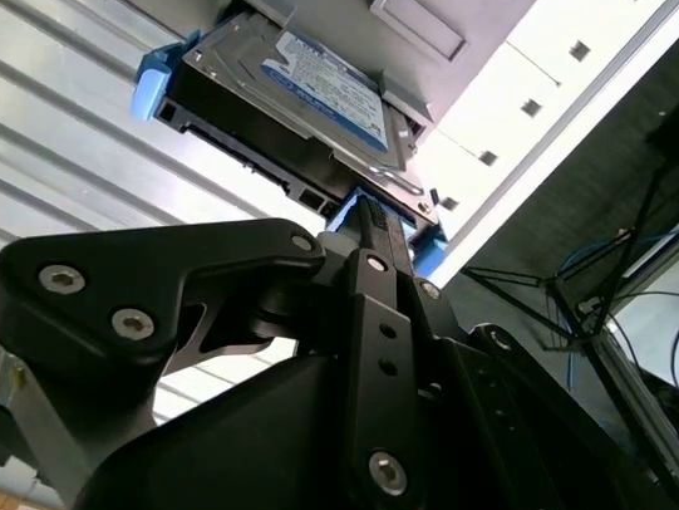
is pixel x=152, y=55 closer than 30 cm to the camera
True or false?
true
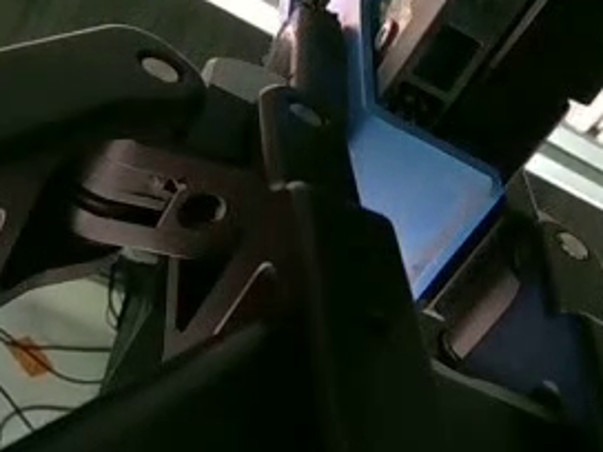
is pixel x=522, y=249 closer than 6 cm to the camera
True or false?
false
